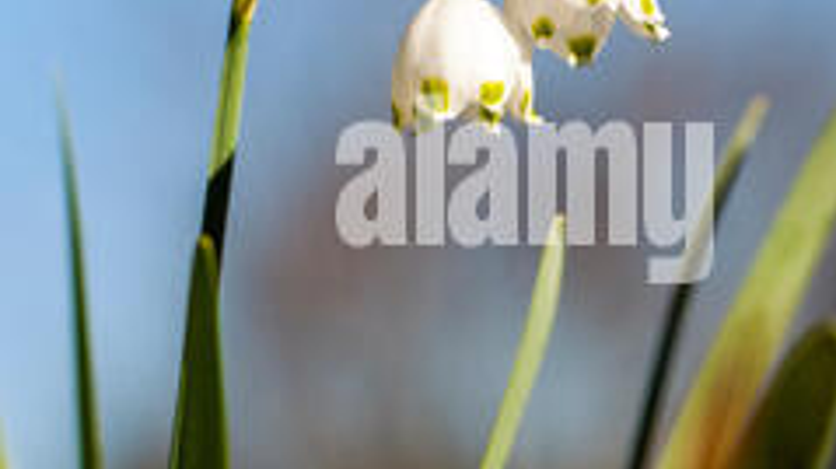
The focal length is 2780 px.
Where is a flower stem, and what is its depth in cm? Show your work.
Location: (225, 134)
Edge pixels: (218, 264), (243, 12)
Size in pixels = √((243 - 218)² + (264 - 12)²) = 253 px
Actual size ≈ 2.8 cm
Depth = focal length · actual size / size in pixels = 2780 · 2.8 / 253 = 30.8 cm
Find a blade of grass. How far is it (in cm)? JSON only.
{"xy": [683, 449], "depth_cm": 31.2}
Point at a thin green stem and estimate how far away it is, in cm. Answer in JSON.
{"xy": [662, 379], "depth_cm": 30.8}
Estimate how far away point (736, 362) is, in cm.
31.7
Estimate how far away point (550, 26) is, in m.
0.307
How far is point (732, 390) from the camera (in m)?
0.317
